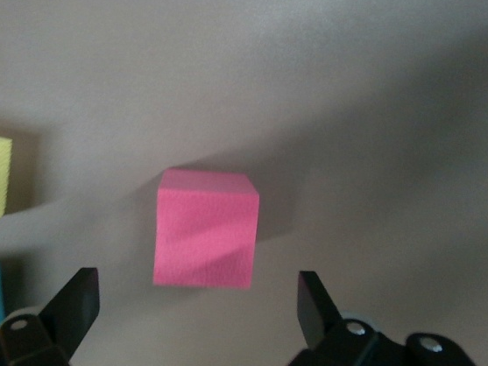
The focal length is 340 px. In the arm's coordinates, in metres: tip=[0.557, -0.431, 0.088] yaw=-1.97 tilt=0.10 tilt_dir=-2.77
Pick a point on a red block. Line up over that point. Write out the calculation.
Red block: pixel (206, 228)
Going straight down, the gripper lands at: (198, 253)
Error right in the picture: about 0.005 m
Error up in the picture: about 0.016 m
Picture right, in the arm's axes = (cos(yaw), sin(yaw)) = (cos(-1.97), sin(-1.97)) = (-0.389, -0.921)
Picture up, in the arm's axes = (-sin(yaw), cos(yaw)) = (0.921, -0.389)
Move = error right * picture right + error up * picture up = 0.005 * (-0.389, -0.921) + 0.016 * (0.921, -0.389) = (0.013, -0.011) m
Goal = tip + move = (0.557, -0.431) + (0.013, -0.011) = (0.570, -0.442) m
Distance to move = sqrt(0.013^2 + (-0.011)^2) = 0.017 m
Lined up to begin with (within 0.02 m)? 0.017 < 0.02, so yes
